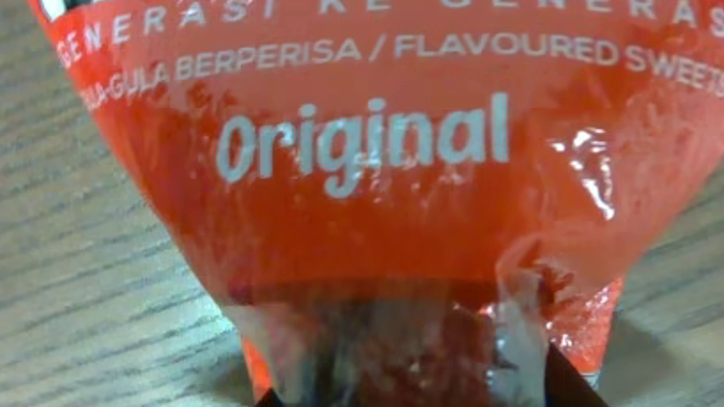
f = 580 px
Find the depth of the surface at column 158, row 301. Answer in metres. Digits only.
0.121
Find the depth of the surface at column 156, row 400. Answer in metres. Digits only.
0.128
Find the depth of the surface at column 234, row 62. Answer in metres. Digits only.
0.069
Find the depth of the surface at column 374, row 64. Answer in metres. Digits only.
0.067
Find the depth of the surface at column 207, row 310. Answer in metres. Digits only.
0.121
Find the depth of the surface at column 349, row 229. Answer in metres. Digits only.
0.066
